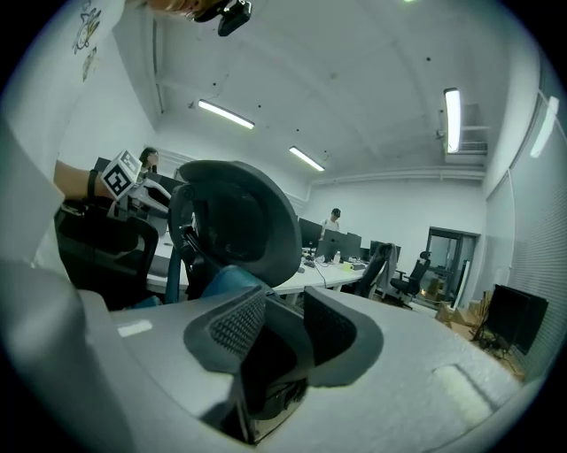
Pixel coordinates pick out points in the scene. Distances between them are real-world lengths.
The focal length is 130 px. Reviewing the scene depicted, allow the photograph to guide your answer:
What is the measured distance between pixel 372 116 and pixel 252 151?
2.985m

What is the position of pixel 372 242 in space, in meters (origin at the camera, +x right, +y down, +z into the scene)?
(1.599, 0.360, 2.158)

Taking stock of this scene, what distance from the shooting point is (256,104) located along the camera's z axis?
215.4 centimetres

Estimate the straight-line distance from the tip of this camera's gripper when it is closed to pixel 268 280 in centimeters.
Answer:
7.8

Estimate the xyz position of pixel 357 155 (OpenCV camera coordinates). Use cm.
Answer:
(184.5, -171.0, 292.1)

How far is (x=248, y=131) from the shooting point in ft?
9.874

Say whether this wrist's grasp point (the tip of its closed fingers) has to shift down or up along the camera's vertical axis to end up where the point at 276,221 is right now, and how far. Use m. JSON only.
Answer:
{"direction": "up", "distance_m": 0.055}

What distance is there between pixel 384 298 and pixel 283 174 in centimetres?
415.1

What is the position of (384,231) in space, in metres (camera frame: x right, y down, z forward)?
(2.238, 0.185, 2.568)

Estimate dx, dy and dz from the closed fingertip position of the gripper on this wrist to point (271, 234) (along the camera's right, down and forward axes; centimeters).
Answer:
(-0.9, -3.8, 6.7)

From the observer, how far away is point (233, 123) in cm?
278.6

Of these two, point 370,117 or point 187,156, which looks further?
point 187,156

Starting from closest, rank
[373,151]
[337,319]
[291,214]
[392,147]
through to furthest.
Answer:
[337,319] → [291,214] → [392,147] → [373,151]

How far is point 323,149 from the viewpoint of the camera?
3.166 meters

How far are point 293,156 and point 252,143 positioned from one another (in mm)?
1255

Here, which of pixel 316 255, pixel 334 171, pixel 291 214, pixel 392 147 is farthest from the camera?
pixel 334 171

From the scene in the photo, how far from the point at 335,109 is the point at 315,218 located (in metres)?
3.012

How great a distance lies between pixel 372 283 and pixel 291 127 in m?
3.277

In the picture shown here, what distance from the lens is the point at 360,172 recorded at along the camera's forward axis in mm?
3253

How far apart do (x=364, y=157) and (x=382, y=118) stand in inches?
50.38

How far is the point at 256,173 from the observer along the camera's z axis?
0.144 m

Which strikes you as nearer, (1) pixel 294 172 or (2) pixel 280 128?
(2) pixel 280 128

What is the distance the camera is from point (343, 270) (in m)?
1.297

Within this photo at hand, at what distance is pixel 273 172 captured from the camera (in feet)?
12.670

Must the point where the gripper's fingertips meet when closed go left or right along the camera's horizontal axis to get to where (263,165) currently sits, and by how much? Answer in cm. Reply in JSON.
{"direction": "left", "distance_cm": 58.9}

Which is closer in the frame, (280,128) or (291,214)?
(291,214)

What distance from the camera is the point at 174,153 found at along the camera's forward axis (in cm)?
252.4
